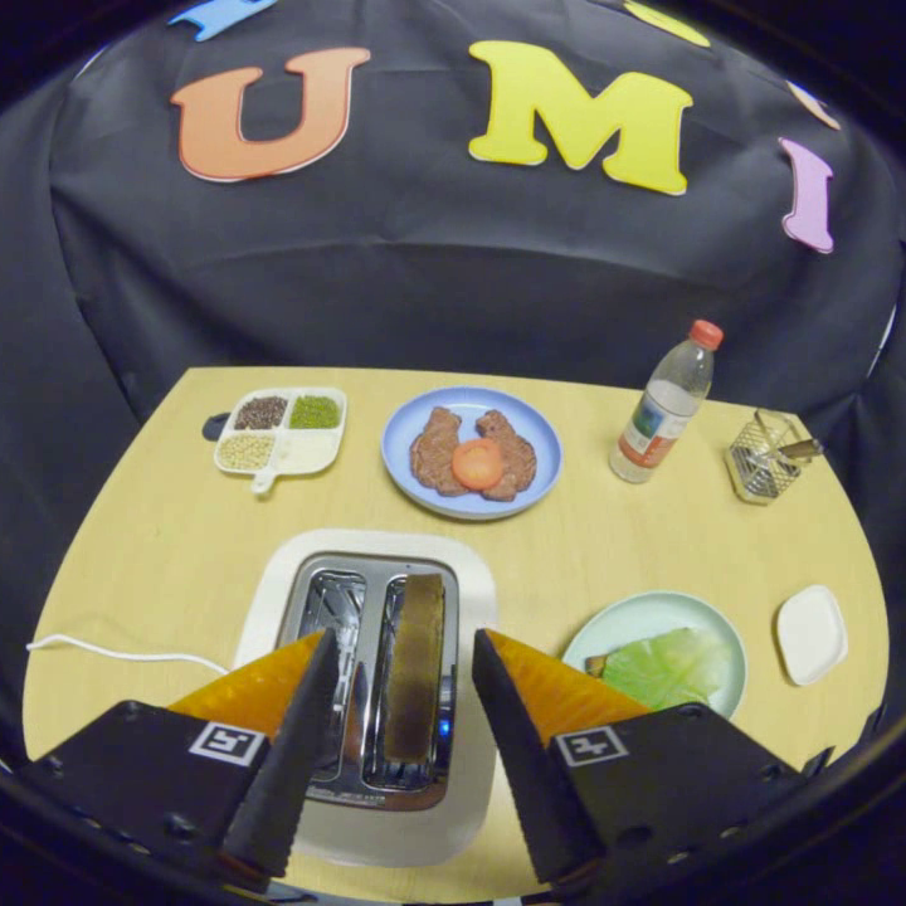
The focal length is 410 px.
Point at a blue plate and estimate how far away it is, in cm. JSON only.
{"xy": [469, 400], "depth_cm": 51.6}
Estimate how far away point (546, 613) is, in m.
0.329
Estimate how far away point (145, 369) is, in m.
0.656
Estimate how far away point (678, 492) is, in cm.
43.7
